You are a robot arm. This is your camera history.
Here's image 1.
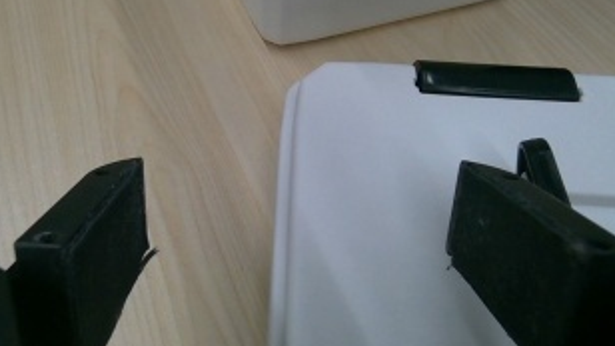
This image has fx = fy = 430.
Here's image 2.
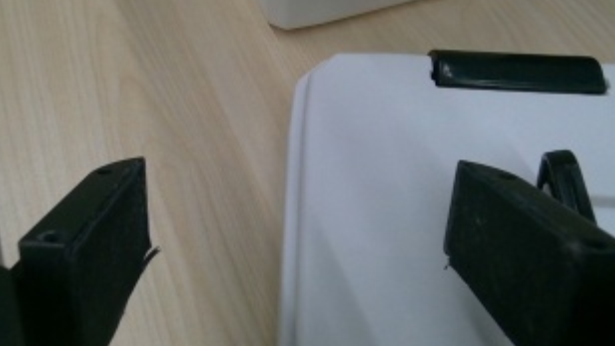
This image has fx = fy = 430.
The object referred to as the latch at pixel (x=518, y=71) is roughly 6.8 cm long.
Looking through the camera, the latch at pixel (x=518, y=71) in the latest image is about 17.4 cm away.
